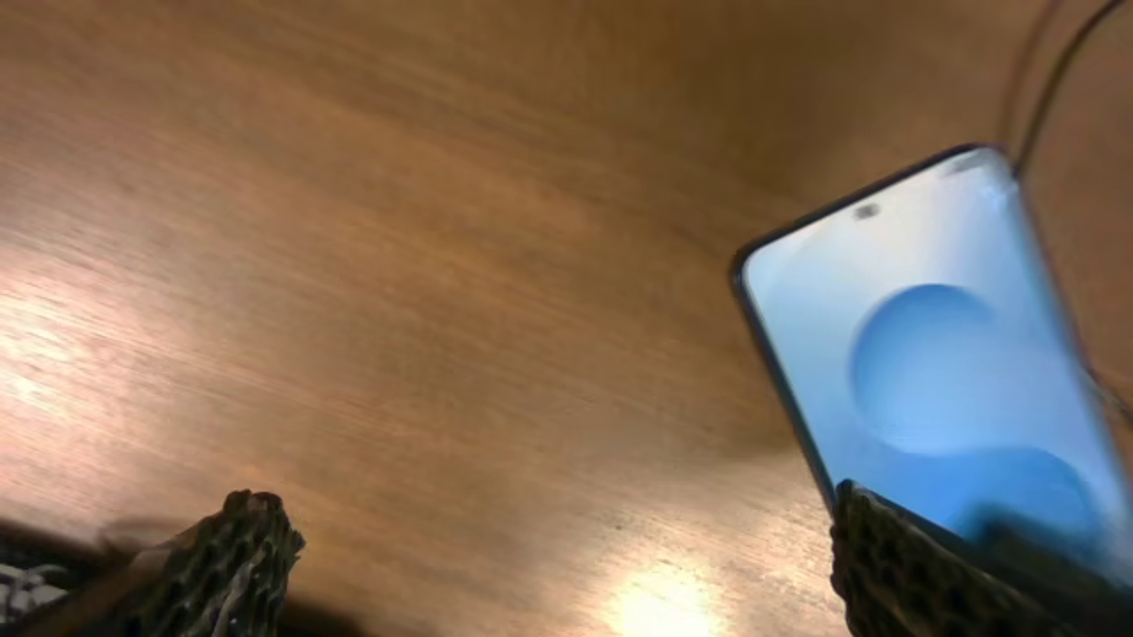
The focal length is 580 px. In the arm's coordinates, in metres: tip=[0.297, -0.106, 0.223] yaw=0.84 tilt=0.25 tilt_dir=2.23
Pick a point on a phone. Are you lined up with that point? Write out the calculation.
Phone: at (910, 326)
Spot straight below the gripper: (547, 292)
Offset right in the image ≈ 0.092 m
Offset up in the image ≈ 0.022 m (measured parallel to the ground, though from here the point appears below the landing spot)
Image right, in the arm's axes = (cos(yaw), sin(yaw)) = (cos(0.84), sin(0.84)) = (0.667, 0.745)
Image up, in the arm's axes = (-sin(yaw), cos(yaw)) = (-0.745, 0.667)
Move = offset right × image right + offset up × image up = 0.092 × (0.667, 0.745) + 0.022 × (-0.745, 0.667) = (0.045, 0.083) m
New position = tip + move = (0.297, -0.106) + (0.045, 0.083) = (0.342, -0.023) m
Length of the move = √(0.045² + 0.083²) = 0.094 m
Lined up (within 0.02 m)? 0.094 ≥ 0.02, so no
